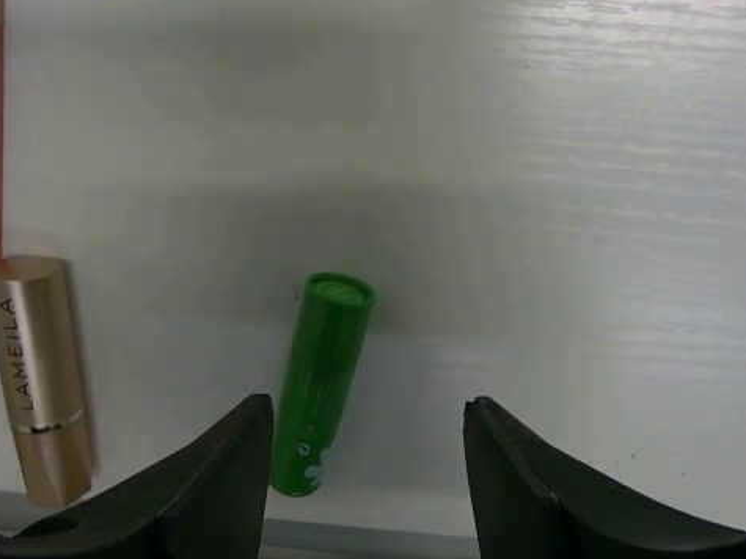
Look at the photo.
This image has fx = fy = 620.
From the camera's view, which side of the green tube @ (321, 382) faces away from the rose-gold tube @ (33, 371), left or right, so a sideways reach there won't hit the rose-gold tube @ (33, 371)?
Answer: right
If this photo were printed on clear film and viewed from the back, would the green tube @ (321, 382) be on the left or right of the rose-gold tube @ (33, 371)?
Answer: left
